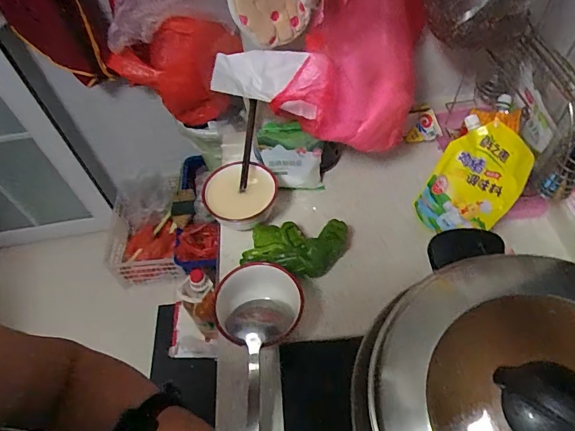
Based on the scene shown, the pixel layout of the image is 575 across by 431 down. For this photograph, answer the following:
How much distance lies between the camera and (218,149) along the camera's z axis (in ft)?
4.27

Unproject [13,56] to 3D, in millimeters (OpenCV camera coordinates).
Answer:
(-799, -464, 1223)

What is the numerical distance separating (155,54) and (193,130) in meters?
0.26

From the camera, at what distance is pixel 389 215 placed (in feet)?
2.52

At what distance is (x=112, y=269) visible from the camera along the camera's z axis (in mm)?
1544

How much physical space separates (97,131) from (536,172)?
1.34 m

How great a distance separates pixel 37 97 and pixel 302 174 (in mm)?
1011

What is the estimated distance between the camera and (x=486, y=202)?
64.6 cm

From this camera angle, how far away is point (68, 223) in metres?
1.69

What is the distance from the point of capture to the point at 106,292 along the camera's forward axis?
1.71 metres

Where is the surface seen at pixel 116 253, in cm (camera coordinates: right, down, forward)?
(-63.3, 14.0, 155.8)

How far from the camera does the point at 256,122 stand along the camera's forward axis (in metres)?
0.74

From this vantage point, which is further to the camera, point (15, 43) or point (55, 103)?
point (55, 103)

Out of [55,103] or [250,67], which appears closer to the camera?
[250,67]

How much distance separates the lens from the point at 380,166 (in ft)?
2.81

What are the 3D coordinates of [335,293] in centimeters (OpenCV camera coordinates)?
(7.8, 12.7, 68.3)

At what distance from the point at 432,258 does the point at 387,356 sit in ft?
0.41

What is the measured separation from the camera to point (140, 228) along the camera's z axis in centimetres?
169.0

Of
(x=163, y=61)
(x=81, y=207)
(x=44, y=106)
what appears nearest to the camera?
(x=163, y=61)

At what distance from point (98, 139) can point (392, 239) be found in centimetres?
118.2

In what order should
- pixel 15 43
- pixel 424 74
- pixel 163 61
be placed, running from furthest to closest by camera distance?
1. pixel 15 43
2. pixel 163 61
3. pixel 424 74

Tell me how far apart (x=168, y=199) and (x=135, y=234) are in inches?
9.19

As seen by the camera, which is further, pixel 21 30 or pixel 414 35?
pixel 21 30
